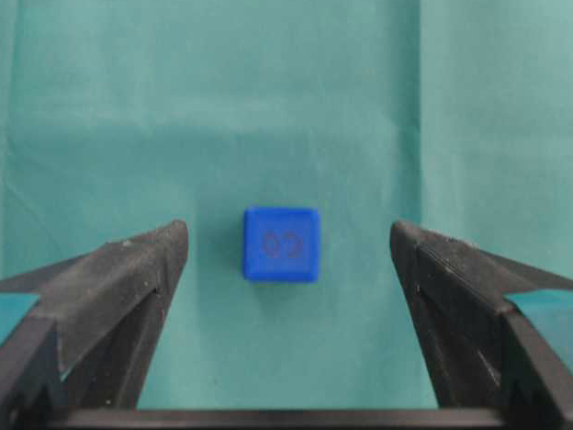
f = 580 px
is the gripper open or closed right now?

It's open, with a wide gap between the fingers.

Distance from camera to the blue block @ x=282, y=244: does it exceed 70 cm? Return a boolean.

false

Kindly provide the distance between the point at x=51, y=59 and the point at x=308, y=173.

Straight line: 16.7 cm.

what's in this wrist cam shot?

A small blue block with faint markings sits on a creased green cloth, with two dark gripper fingers reaching in from the lower left and lower right.

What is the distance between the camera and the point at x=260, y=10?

Around 35.0 cm.

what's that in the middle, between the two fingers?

a small blue block

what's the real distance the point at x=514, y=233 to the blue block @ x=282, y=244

The distance is about 14.5 cm.

